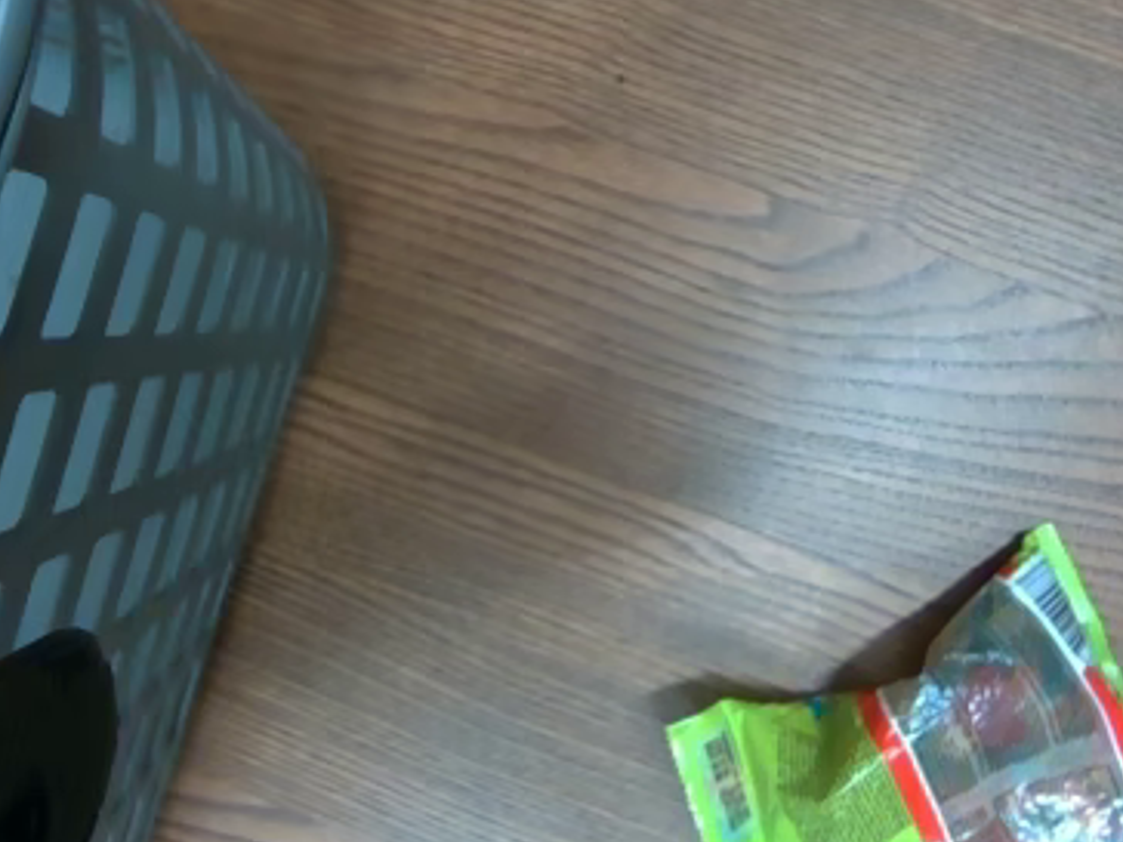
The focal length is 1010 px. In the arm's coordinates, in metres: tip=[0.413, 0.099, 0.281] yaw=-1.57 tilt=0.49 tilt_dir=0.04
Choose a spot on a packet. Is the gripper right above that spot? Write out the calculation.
Packet: at (970, 778)
Going straight down, the gripper lands at: (639, 454)
Error right in the image ~ 0.114 m
Error up in the image ~ -0.105 m
Image right, in the arm's axes = (cos(yaw), sin(yaw)) = (cos(-1.57), sin(-1.57)) = (0.001, -1.000)
Image up, in the arm's axes = (-sin(yaw), cos(yaw)) = (1.000, 0.001)
Move = error right * image right + error up * image up = 0.114 * (0.001, -1.000) + (-0.105) * (1.000, 0.001) = (-0.105, -0.114) m
Target = tip + move = (0.413, 0.099) + (-0.105, -0.114) = (0.308, -0.015) m
Length of the move = sqrt((-0.105)**2 + (-0.114)**2) = 0.155 m
Lined up (within 0.02 m)? 0.155 >= 0.02, so no
